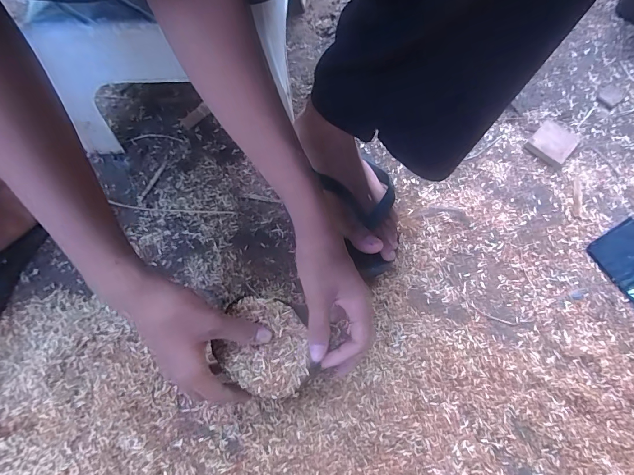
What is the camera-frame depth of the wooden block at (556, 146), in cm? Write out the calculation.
Edge pixels: (536, 131), (570, 155)
Real span parallel to the image plane ≈ 6.2 cm
Apparent span = √((570 − 536)² + (155 − 131)²) = 42 px
Focal length ≈ 360 px
Distance from the camera = focal length × real span ÷ apparent span = 360 × 6.2 ÷ 42 = 53.1 cm
